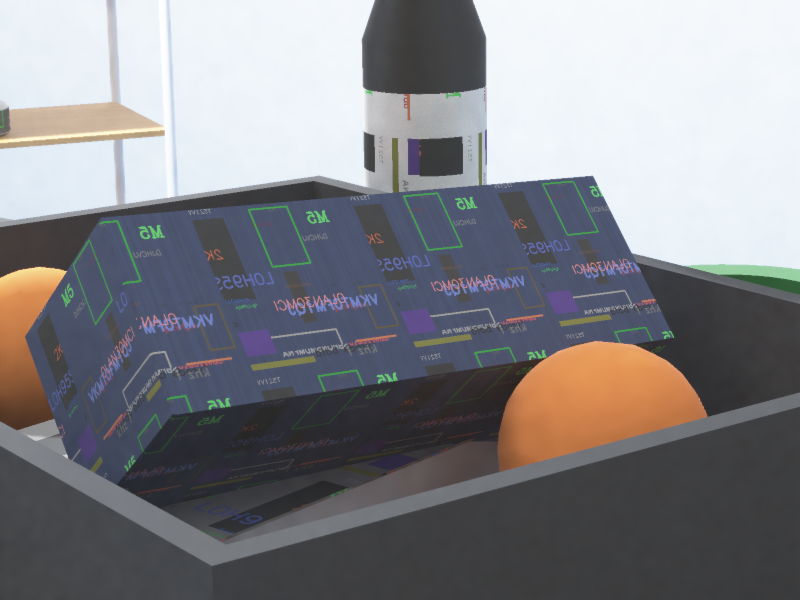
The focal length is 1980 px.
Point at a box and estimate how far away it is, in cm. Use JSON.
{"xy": [324, 328], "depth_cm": 62.6}
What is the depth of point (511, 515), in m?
0.520
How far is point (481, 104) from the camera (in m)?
0.947
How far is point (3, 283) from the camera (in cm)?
77.8
